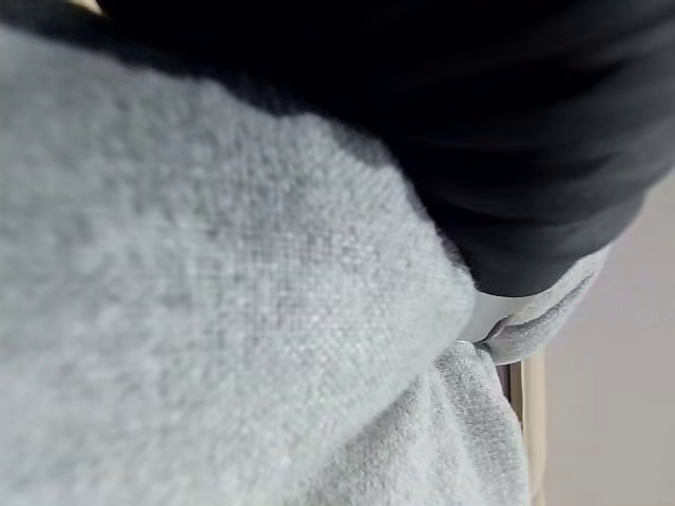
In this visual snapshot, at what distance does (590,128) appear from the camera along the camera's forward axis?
0.165 feet

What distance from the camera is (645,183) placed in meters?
0.061

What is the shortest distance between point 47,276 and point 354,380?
5.4 centimetres

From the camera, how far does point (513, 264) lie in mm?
73

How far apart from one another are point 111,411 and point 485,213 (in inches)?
2.85

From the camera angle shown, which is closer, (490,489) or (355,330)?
(355,330)

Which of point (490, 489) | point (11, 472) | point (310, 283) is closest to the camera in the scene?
point (11, 472)

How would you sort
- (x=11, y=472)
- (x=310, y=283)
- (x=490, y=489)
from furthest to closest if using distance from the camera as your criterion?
(x=490, y=489)
(x=310, y=283)
(x=11, y=472)

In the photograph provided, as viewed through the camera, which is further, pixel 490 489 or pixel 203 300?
pixel 490 489

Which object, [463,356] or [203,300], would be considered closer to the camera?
[203,300]

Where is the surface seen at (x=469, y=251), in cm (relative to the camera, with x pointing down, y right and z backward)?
(-0.3, 2.9, -7.4)

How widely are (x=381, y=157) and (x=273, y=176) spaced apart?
0.078 ft

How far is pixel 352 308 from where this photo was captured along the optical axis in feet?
0.213

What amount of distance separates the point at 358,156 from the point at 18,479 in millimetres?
68

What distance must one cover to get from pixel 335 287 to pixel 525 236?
4.1cm

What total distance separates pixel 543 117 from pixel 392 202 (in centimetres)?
3.0

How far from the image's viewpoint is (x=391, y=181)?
0.068 m

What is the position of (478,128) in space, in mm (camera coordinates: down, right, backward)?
(-24, 23, -56)

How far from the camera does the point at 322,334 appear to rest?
0.061 m

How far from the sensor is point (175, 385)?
0.046m

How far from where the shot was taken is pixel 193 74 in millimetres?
48

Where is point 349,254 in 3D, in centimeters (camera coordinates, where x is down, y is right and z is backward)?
(-0.2, 0.1, -6.3)

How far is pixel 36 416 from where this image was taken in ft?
0.122
